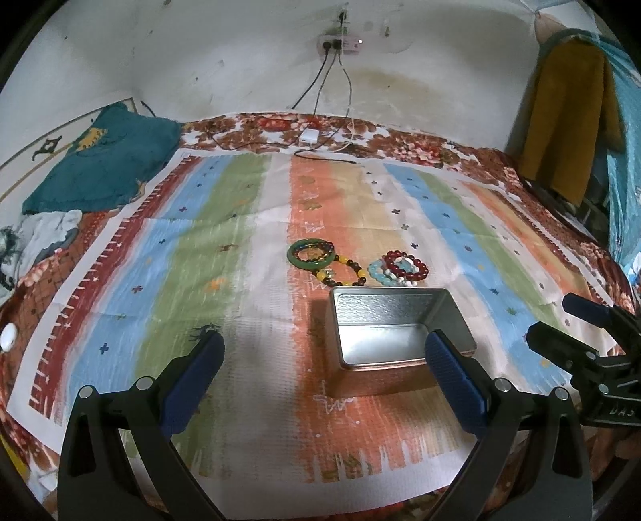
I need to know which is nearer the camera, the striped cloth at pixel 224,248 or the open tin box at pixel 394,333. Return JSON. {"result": "open tin box"}
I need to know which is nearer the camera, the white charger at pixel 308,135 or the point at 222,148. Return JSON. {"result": "point at 222,148"}
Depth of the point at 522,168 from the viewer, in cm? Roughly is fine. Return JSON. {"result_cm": 93}
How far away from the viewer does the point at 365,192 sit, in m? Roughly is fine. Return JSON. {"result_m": 0.60}
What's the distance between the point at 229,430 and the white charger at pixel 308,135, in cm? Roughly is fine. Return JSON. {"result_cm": 97}
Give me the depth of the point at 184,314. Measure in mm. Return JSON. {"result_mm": 267}
